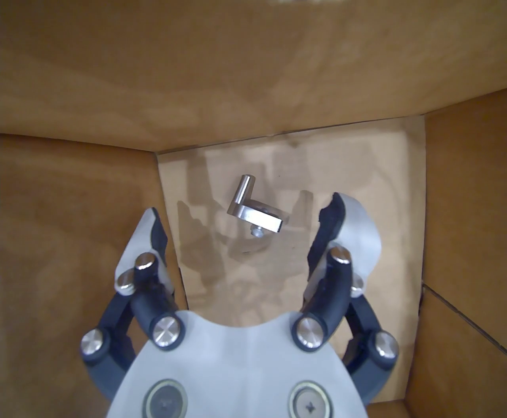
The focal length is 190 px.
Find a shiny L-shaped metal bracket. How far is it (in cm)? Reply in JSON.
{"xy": [255, 213], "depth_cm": 13.7}
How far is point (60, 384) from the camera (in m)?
0.07
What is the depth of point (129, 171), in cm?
13.0
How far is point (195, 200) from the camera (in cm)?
16.6
